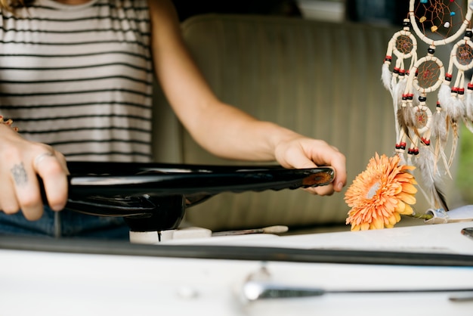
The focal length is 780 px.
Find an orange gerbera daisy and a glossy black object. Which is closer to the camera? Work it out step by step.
Orange gerbera daisy: at (381, 194), depth ~ 106.2 cm
Glossy black object: at (171, 189), depth ~ 91.0 cm
Comparison: 91.0 < 106.2
Closer to the camera: glossy black object
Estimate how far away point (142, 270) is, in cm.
84.3
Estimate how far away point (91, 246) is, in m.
0.847
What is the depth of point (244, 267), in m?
0.857
